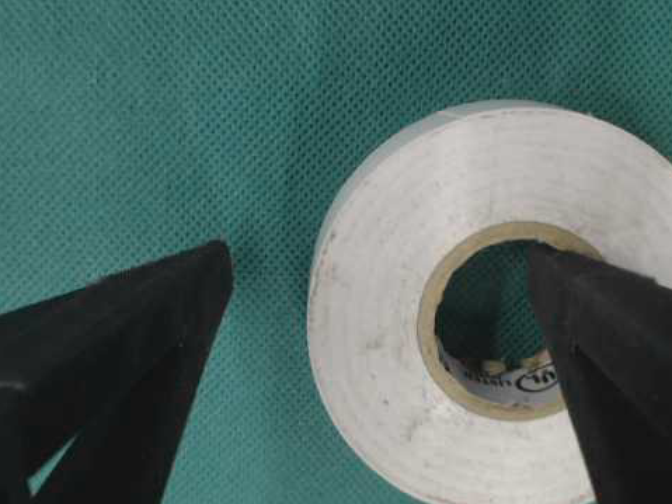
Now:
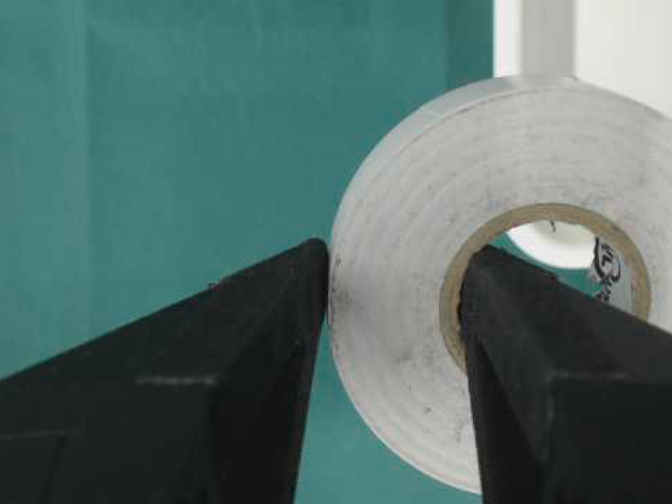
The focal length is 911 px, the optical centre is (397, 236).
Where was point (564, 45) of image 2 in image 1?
out of view
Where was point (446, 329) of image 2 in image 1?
moved
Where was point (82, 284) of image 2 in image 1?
out of view
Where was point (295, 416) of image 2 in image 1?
on the gripper
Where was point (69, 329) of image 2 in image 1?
out of view
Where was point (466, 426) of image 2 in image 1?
moved
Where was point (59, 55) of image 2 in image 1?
out of view
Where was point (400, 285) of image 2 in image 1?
moved
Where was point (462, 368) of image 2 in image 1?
moved
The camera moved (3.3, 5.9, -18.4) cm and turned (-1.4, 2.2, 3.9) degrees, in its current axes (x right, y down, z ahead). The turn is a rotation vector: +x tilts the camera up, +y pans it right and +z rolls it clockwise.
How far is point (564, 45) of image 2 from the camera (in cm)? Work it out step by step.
Match in image 1: out of view, so can't triangulate
Depth ≈ 36.9 cm
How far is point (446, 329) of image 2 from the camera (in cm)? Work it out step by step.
Match in image 1: it moved, so can't triangulate
Depth ≈ 15.2 cm
